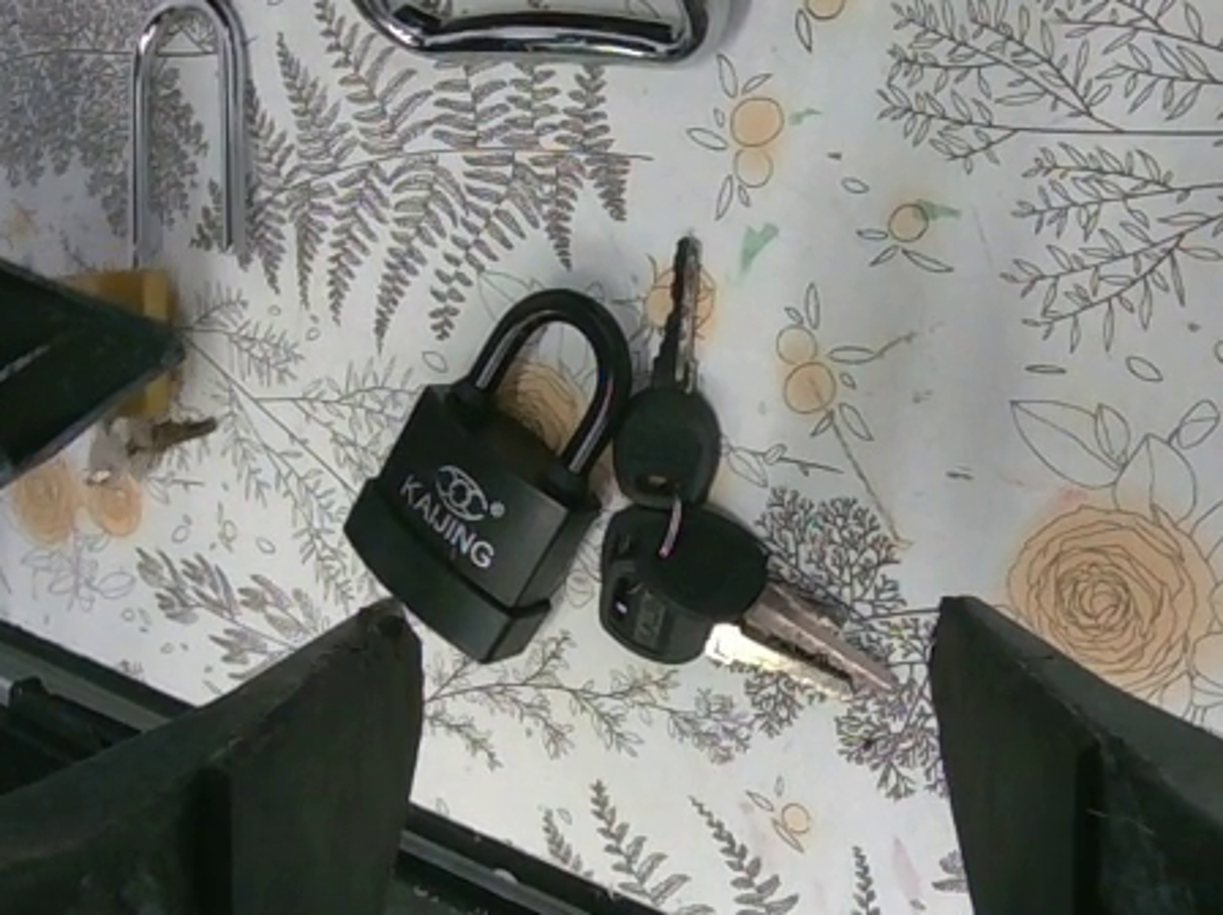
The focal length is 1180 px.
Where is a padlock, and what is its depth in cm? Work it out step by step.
Location: (472, 516)
Endpoints: (414, 405), (594, 516)
Span in the image = √((594 - 414)² + (516 - 405)²) = 211 px
Actual span ≈ 5.4 cm
Depth = focal length · actual span / span in the image = 1180 · 5.4 / 211 = 30.2 cm
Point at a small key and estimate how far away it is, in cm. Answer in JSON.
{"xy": [665, 442], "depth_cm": 27.8}
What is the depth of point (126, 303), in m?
0.358
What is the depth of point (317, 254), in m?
0.335
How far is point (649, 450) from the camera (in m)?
0.280
